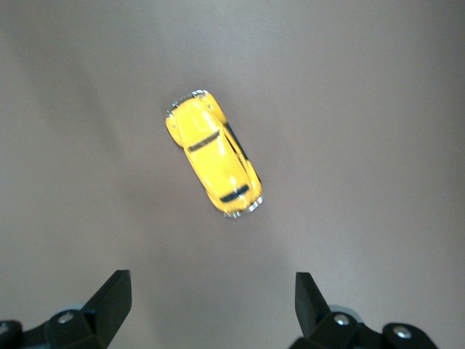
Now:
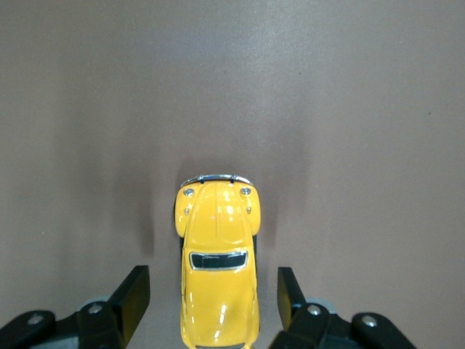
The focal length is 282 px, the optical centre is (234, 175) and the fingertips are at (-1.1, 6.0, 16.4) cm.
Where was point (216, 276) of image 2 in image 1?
[206, 149]
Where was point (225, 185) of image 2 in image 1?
[190, 100]
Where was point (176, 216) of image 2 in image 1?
[170, 133]
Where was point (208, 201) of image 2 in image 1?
[183, 114]
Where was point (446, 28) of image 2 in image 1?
out of view
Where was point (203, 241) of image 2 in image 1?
[191, 137]
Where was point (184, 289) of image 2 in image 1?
[195, 171]
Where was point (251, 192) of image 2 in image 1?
[206, 95]
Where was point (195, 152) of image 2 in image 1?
[164, 92]
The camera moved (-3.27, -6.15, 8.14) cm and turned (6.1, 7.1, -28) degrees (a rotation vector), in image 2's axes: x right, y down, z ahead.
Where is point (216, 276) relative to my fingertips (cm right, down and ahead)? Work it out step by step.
Same point in image 1: (206, 149)
Lens distortion: small
With the camera's turn undone = (206, 149) rotated by (-6.1, -7.1, 28) degrees = (180, 159)
Disparity in y = 159 − 276 = -117 px
Pixels from centre = 159 − 175 = -16 px
Depth = (focal length × move down − pixels from centre × move ahead) / disparity = (282 × (-6.15) − (-16) × 8.14) / (-117) = (-1734.3 − (-130.24)) / (-117) = -1604.06 / (-117) = 13.7 cm
Right of the camera = (x − centre x) × depth / focal length = (216 − 234) × 13.7 / 282 = -0.9 cm
Down from the camera = (y − centre y) × depth / focal length = (276 − 175) × 13.7 / 282 = 4.9 cm
Offset = (right, down, depth) − fingertips = (-0.9, 4.9, 13.7) − (-1.1, 6.0, 16.4) = (0.2, -1.1, -2.7) cm
Would closing now pinch that exact spot? maybe
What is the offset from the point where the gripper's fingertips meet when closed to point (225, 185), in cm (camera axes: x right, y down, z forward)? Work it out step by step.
Same point in image 1: (190, 100)
Lens distortion: small
With the camera's turn undone = (190, 100) rotated by (-6.1, -7.1, 28) degrees = (190, 109)
Disparity in y = 109 − 185 = -76 px
Pixels from centre = 109 − 175 = -66 px
Depth = (focal length × move down − pixels from centre × move ahead) / disparity = (282 × (-6.15) − (-66) × 8.14) / (-76) = (-1734.3 − (-537.24)) / (-76) = -1197.06 / (-76) = 15.8 cm
Right of the camera = (x − centre x) × depth / focal length = (225 − 234) × 15.8 / 282 = -0.5 cm
Down from the camera = (y − centre y) × depth / focal length = (185 − 175) × 15.8 / 282 = 0.6 cm
Offset = (right, down, depth) − fingertips = (-0.5, 0.6, 15.8) − (-1.1, 6.0, 16.4) = (0.6, -5.4, -0.6) cm
Would closing now pinch that exact spot? no
